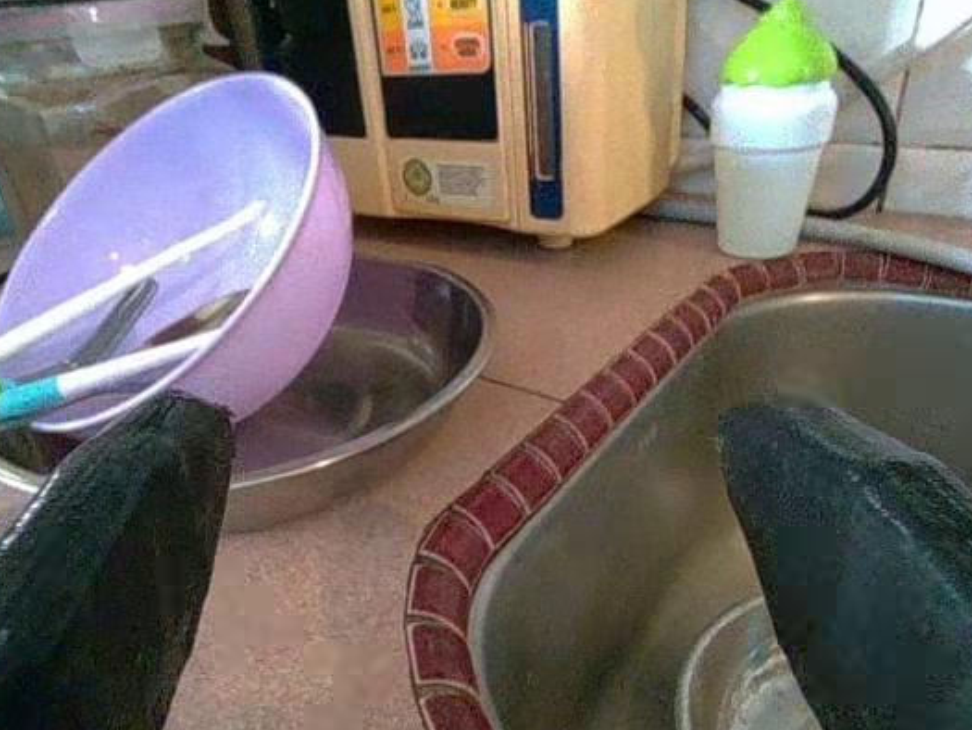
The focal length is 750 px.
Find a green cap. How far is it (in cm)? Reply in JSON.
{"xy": [780, 54], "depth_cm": 32.6}
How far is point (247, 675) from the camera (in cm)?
17.2
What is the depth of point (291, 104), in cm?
26.5
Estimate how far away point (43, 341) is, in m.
0.251
